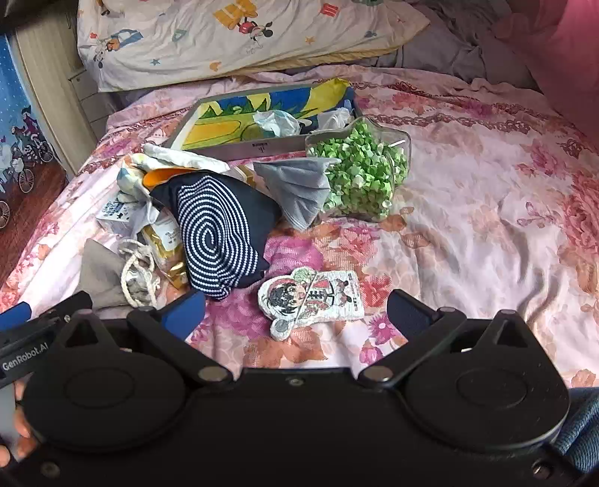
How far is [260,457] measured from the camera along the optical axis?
0.036 meters

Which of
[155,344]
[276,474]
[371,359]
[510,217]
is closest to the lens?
[276,474]

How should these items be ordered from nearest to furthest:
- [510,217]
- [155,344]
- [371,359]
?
[155,344] < [371,359] < [510,217]

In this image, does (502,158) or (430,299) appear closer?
(430,299)

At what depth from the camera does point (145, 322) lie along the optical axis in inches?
2.99

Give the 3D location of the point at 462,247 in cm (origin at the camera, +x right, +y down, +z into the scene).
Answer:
(18.0, 1.3, 27.9)

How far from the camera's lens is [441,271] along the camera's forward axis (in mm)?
263

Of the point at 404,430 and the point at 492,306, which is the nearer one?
the point at 404,430

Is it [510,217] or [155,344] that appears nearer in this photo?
[155,344]

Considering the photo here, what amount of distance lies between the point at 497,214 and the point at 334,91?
0.450 m

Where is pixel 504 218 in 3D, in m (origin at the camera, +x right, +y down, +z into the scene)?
(0.265, -0.023, 0.299)

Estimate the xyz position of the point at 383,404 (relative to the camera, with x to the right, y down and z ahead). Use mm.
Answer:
(16, 34, 47)

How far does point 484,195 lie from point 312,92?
0.443 metres

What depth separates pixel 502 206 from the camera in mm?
311

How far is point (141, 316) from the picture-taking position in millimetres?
79

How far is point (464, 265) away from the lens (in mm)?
264

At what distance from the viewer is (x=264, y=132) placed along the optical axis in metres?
0.526

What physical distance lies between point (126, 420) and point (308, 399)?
0.038 metres

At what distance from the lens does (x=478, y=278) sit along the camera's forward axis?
250 millimetres

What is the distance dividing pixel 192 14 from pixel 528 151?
0.894 meters

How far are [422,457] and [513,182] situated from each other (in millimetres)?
450

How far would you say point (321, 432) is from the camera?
4.2 centimetres

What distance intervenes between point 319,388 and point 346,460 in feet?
0.061
